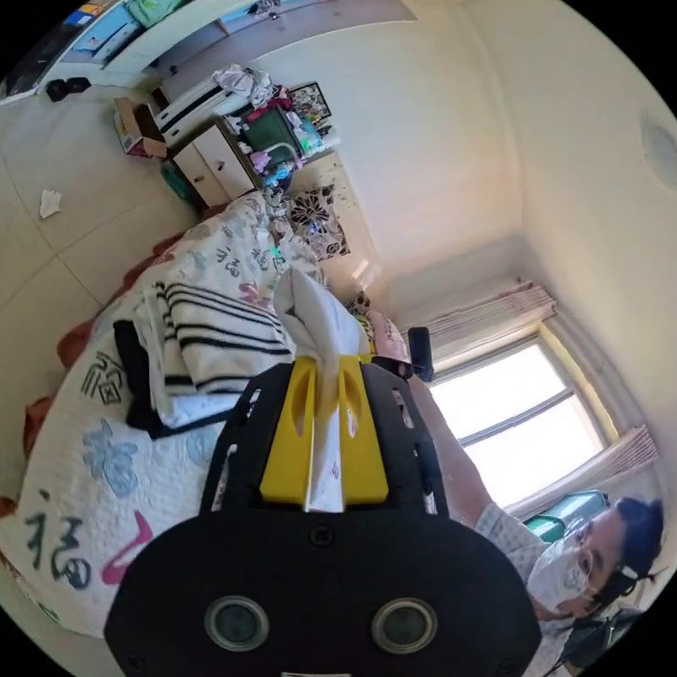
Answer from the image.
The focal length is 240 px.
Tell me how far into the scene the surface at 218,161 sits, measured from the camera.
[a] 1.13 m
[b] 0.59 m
[a]

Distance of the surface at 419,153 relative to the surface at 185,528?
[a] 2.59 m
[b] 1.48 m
[a]

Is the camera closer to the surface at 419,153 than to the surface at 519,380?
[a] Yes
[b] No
[a]

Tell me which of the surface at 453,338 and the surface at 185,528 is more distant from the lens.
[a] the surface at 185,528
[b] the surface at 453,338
[b]

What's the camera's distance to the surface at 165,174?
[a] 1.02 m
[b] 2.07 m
[a]

